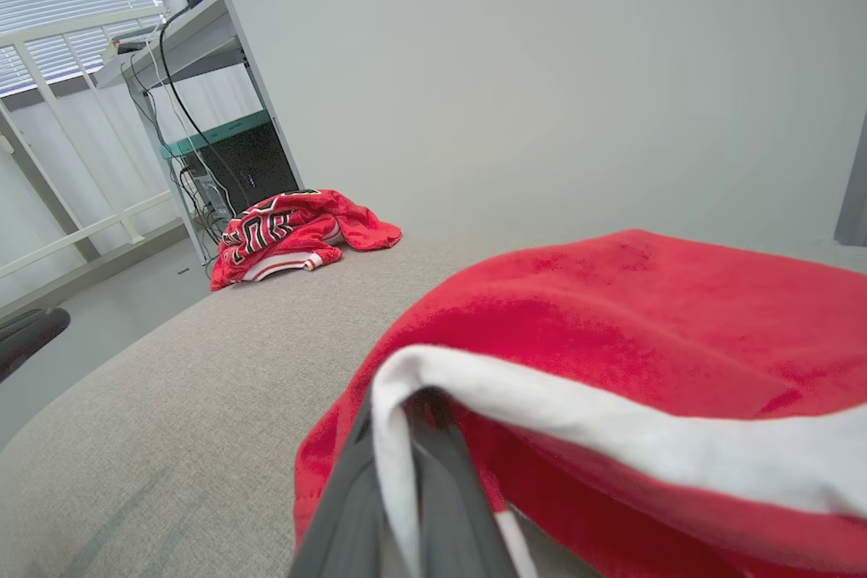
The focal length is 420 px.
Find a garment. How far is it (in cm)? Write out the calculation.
Position in the image: (283, 235)
Endpoints: (291, 192), (308, 269)
Size in pixels = sqrt((308 - 291)**2 + (269 - 192)**2) = 79 px
Real size ~ 8.6 cm
Depth = focal length * real size / size in pixels = 420 * 8.6 / 79 = 45.7 cm
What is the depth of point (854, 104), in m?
0.385
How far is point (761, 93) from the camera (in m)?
0.427
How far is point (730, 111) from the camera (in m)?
0.451
